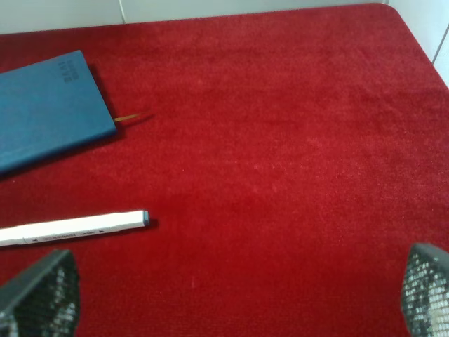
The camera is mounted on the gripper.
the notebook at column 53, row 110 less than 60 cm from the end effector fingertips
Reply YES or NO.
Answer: YES
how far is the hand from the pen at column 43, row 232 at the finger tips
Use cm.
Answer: I'd put it at 33.2 cm.
